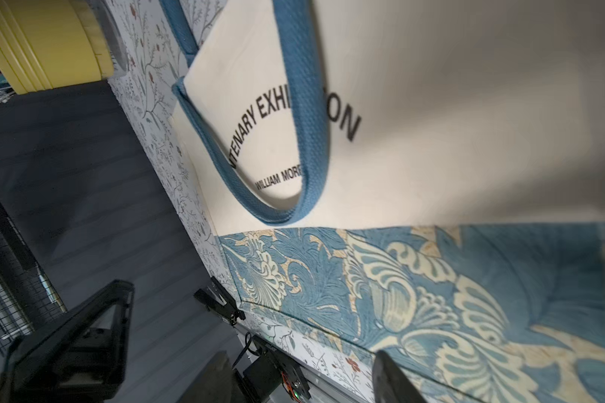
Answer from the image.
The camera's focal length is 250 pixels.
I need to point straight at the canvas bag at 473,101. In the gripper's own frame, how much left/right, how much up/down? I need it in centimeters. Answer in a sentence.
Aligning the claw with the canvas bag at 473,101 in gripper coordinates takes 5.4 cm to the right and 8.4 cm up.
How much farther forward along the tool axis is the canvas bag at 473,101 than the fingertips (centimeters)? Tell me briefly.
2.7 cm forward.
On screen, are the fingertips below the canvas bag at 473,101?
Yes.
